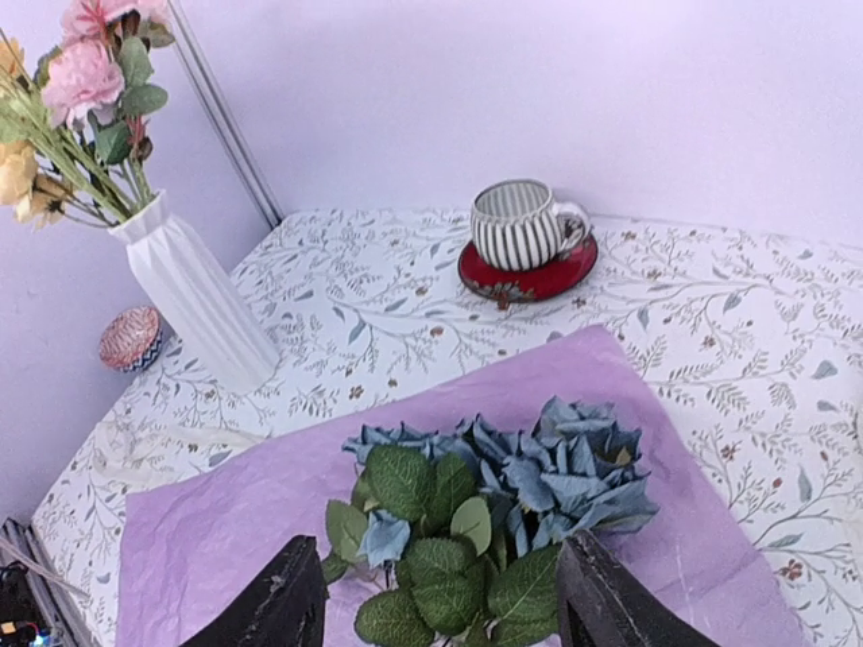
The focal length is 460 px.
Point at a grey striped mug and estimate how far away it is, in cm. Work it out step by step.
Pixel: (522, 228)
Edges: (476, 244), (566, 202)
Span in the image = √((566 − 476)² + (244 − 202)²) = 99 px
Physical span ≈ 10.5 cm
Depth = focal length × physical span ÷ span in the image = 460 × 10.5 ÷ 99 = 48.8 cm
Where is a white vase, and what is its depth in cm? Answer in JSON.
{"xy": [175, 268], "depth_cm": 38.6}
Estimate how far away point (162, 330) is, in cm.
61.7
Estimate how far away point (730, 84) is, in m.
0.348
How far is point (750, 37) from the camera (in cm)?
30.2
